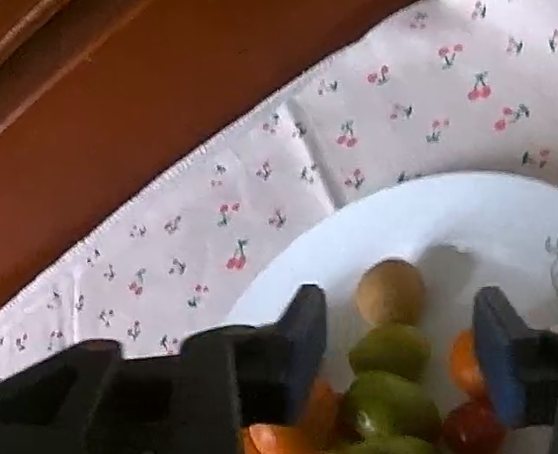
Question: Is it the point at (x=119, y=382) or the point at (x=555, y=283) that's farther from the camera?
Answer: point at (x=555, y=283)

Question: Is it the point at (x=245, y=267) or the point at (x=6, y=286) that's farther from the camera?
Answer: point at (x=6, y=286)

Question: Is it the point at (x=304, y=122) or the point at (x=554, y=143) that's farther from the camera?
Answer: point at (x=304, y=122)

